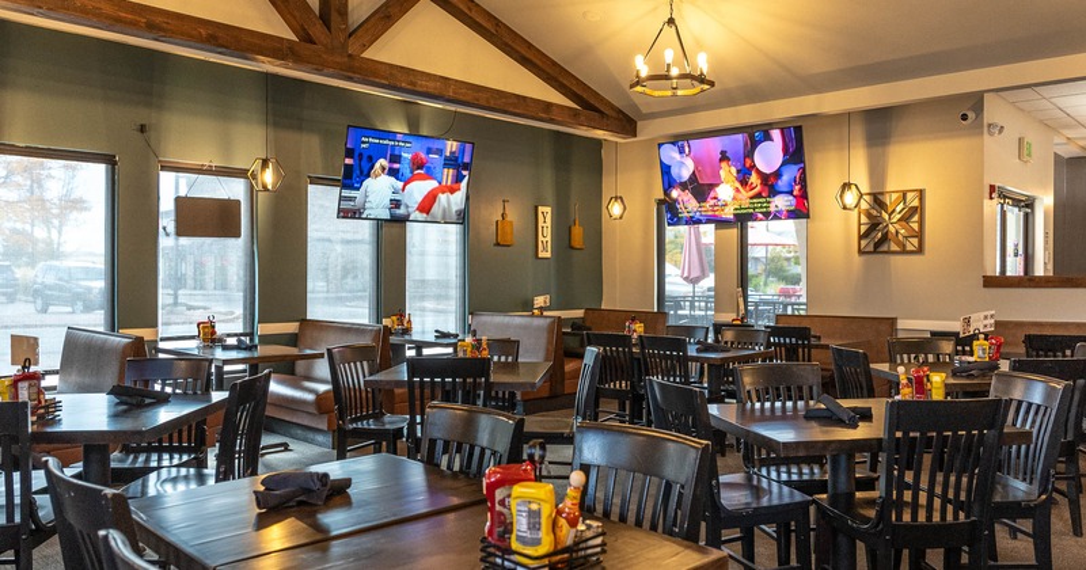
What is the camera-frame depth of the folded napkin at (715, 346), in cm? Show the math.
Opposite edges: (696, 347), (730, 349)
Real size across the line of sight: about 26.9 cm
Apparent size = sqrt((730 - 696)^2 + (349 - 347)^2) = 34 px
Focal length: about 850 px
Distance from the camera = focal length * real size / apparent size = 850 * 26.9 / 34 = 672.5 cm
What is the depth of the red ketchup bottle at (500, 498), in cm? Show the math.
Opposite edges: (528, 460), (491, 542)
Real size across the line of sight: about 19.0 cm
Apparent size = sqrt((528 - 491)^2 + (542 - 460)^2) = 90 px
Distance from the camera = focal length * real size / apparent size = 850 * 19.0 / 90 = 179.4 cm
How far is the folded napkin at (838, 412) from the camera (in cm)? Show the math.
Opposite edges: (808, 407), (872, 418)
Real size across the line of sight: about 26.5 cm
Apparent size = sqrt((872 - 808)^2 + (418 - 407)^2) = 65 px
Distance from the camera = focal length * real size / apparent size = 850 * 26.5 / 65 = 346.5 cm
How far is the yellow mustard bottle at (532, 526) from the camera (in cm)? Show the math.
Opposite edges: (532, 481), (532, 560)
Real size across the line of sight: about 15.8 cm
Apparent size = 560 - 481 = 79 px
Distance from the camera = focal length * real size / apparent size = 850 * 15.8 / 79 = 170.0 cm
